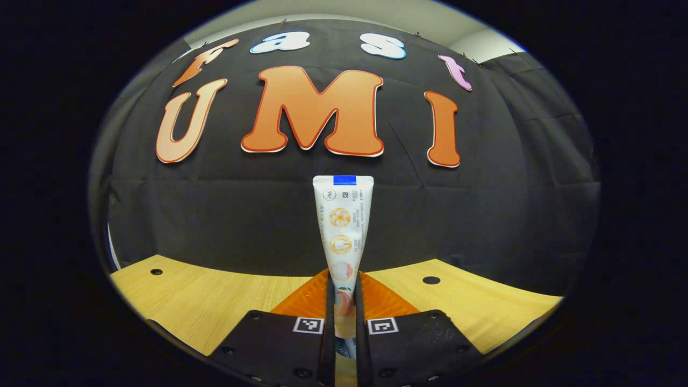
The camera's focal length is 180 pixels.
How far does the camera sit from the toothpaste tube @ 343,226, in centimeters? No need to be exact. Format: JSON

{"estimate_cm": 10}

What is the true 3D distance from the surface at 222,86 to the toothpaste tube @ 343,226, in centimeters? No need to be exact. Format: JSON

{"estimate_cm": 61}

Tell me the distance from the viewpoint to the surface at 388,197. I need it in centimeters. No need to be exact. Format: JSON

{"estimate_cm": 48}

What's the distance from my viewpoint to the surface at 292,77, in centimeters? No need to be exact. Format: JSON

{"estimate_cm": 38}

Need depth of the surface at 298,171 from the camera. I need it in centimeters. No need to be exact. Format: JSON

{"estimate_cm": 42}

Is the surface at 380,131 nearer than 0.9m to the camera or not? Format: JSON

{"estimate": true}

